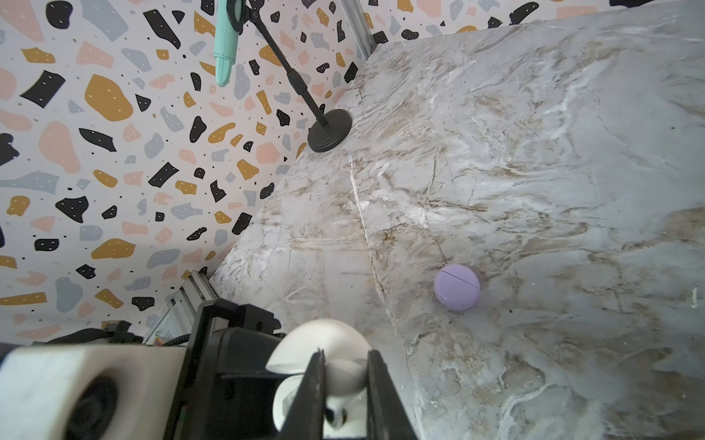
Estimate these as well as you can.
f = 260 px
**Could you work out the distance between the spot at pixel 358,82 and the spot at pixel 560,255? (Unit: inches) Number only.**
22.1

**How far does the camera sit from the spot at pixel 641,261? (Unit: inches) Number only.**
9.9

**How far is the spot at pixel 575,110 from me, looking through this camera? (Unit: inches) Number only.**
13.9

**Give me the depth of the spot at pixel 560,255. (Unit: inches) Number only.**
11.1

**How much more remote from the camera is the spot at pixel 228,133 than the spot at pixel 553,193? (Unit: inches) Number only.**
9.9

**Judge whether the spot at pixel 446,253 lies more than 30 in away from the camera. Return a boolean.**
false

